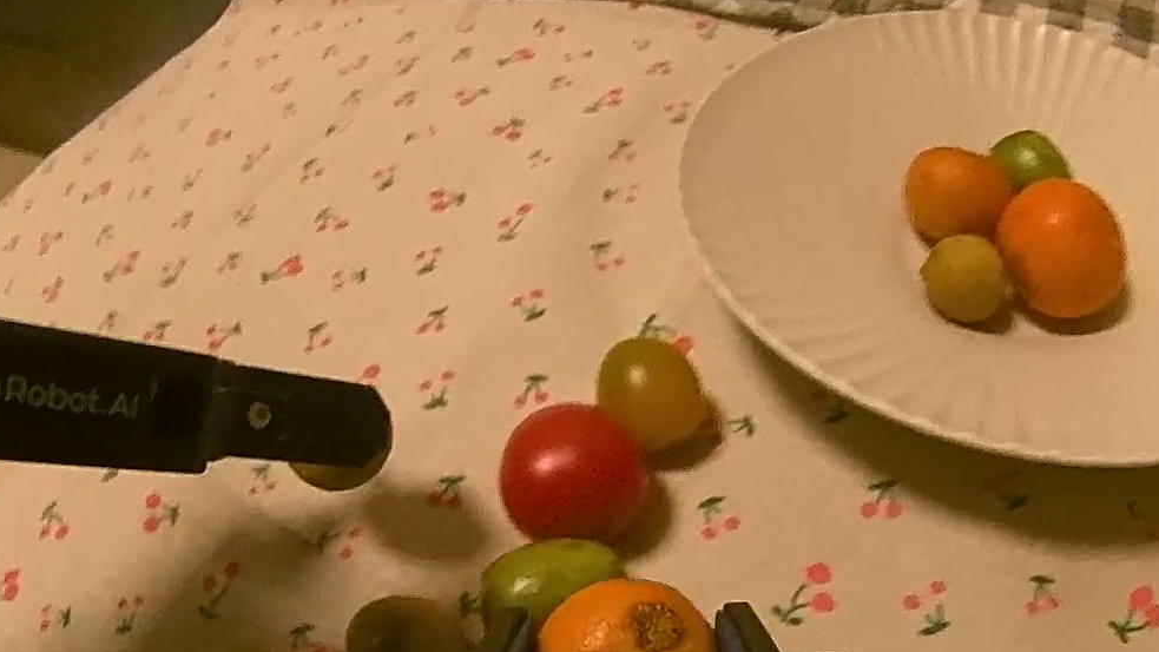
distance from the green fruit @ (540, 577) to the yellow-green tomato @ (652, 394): 6 cm
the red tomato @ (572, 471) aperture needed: 4 cm
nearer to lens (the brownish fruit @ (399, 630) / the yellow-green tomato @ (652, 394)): the brownish fruit
